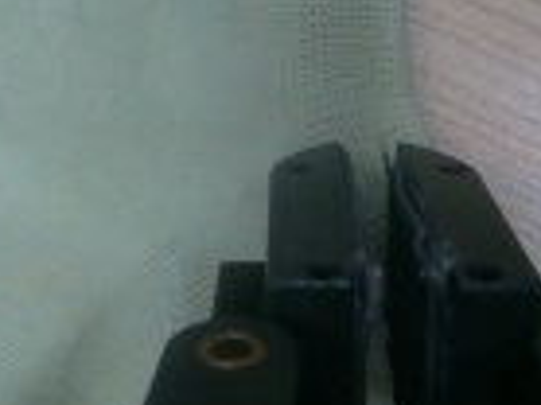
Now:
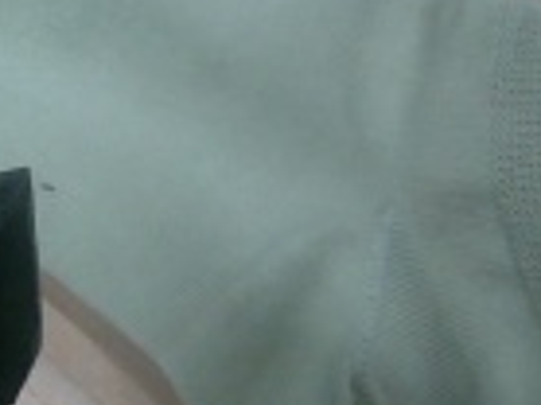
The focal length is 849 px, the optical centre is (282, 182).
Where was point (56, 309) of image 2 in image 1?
out of view
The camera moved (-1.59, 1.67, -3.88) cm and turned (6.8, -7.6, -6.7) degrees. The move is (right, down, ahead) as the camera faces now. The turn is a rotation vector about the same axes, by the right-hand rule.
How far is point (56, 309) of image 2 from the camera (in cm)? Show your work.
Match in image 1: out of view, so can't triangulate
Depth ≈ 15.2 cm
